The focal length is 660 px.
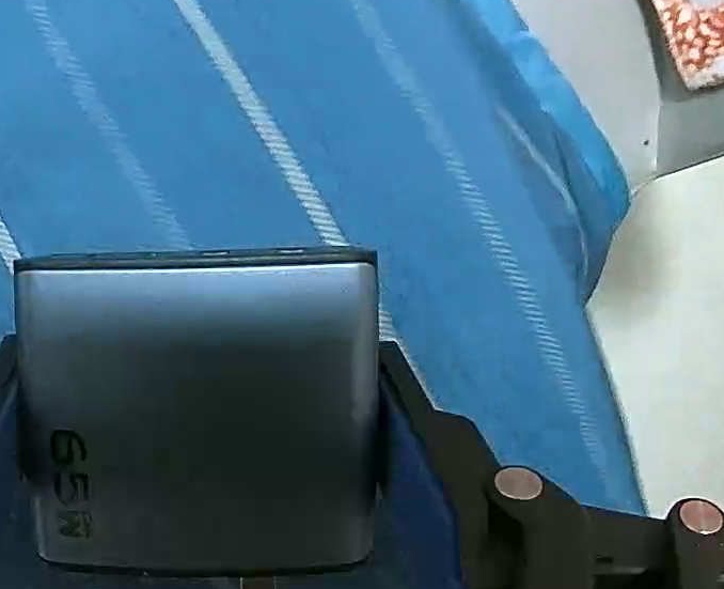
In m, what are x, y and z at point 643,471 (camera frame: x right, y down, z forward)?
(0.514, 0.326, 1.074)

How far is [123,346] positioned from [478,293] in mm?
99

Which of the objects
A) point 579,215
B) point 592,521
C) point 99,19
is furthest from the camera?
point 579,215

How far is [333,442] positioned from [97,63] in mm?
104

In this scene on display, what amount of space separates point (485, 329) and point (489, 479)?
0.086 m

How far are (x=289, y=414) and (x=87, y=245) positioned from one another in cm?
7.6

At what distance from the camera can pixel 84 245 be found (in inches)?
5.66

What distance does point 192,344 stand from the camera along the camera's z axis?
0.311 feet

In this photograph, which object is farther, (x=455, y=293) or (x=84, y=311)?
(x=455, y=293)

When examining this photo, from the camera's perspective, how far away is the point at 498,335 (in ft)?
0.556

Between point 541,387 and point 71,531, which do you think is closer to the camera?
point 71,531

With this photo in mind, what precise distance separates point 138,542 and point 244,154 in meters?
0.092

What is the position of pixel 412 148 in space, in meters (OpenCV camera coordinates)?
(0.013, -0.035, 0.159)

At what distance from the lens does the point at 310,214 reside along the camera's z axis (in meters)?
0.155

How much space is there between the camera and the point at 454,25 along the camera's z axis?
16.3 cm

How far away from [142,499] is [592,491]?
0.454ft

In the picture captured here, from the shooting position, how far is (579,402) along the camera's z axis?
0.178 metres

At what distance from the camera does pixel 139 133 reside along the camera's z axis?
0.471 feet

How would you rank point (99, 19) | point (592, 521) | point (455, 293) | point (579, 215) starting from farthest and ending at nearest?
point (579, 215) → point (455, 293) → point (99, 19) → point (592, 521)

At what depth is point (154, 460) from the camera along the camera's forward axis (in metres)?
0.094

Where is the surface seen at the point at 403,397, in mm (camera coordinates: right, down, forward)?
(7, 16, 102)

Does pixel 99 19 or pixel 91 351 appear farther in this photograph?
pixel 99 19

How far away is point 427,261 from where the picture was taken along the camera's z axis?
0.534 feet
